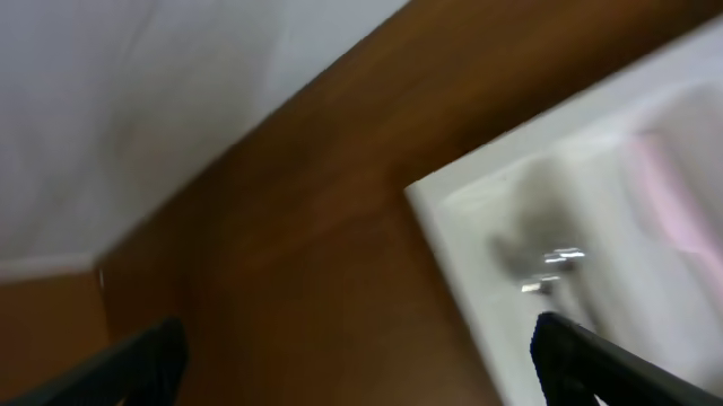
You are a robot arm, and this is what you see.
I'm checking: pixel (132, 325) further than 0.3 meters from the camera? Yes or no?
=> yes
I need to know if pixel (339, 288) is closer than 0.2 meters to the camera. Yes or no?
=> no
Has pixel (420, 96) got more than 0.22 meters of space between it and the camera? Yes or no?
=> yes
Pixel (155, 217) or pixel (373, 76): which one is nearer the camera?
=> pixel (373, 76)
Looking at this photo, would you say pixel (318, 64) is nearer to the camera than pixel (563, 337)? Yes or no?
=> no
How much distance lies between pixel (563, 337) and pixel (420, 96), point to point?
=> 0.273 meters
